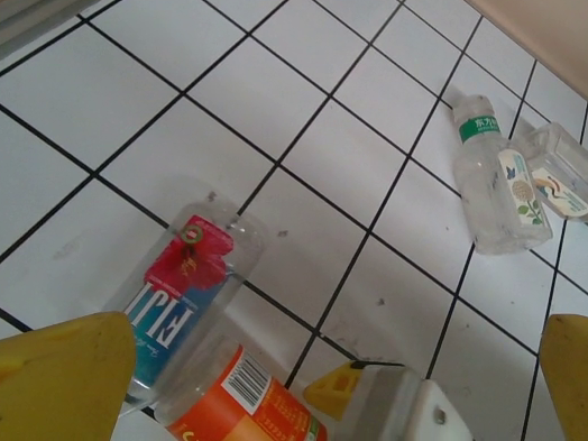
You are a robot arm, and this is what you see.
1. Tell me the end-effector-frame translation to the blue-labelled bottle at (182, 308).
left 8.7 centimetres, then down 10.8 centimetres, then forward 12.3 centimetres
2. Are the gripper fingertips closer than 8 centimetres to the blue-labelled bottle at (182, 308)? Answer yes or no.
no
